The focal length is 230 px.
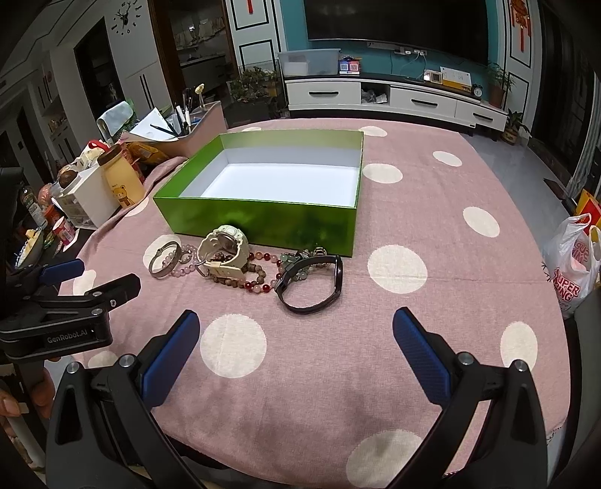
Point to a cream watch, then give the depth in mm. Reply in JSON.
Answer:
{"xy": [225, 250], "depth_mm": 294}

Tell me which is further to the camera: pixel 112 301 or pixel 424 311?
pixel 424 311

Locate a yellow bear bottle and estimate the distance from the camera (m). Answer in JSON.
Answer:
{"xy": [120, 177], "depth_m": 0.365}

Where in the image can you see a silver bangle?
(162, 260)

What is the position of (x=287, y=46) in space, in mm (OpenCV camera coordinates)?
(-83, -1760, 1493)

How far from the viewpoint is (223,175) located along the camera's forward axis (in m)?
0.423

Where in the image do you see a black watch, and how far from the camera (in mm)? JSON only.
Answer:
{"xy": [312, 282], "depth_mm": 250}

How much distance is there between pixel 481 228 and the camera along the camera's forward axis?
0.269 m

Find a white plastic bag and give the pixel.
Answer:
[575, 260]

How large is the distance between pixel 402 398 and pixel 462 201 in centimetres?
31.8

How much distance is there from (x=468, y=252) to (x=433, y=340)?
243 mm

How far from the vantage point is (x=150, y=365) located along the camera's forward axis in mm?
63

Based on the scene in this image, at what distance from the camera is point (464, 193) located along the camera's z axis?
1.057 feet

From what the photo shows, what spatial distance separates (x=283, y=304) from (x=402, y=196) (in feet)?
0.800

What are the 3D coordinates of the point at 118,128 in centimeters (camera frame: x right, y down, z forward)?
(-54.5, -35.2, 47.9)

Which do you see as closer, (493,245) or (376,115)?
(493,245)

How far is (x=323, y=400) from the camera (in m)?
0.167

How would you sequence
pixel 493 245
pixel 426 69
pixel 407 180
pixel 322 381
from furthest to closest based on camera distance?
pixel 426 69
pixel 407 180
pixel 493 245
pixel 322 381

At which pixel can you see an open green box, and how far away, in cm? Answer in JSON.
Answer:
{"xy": [263, 222], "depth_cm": 25.7}

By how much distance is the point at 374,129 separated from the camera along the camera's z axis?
0.512 m

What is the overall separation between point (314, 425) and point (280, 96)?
2178 millimetres

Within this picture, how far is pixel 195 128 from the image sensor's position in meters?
0.484

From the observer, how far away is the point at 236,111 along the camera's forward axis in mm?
1616
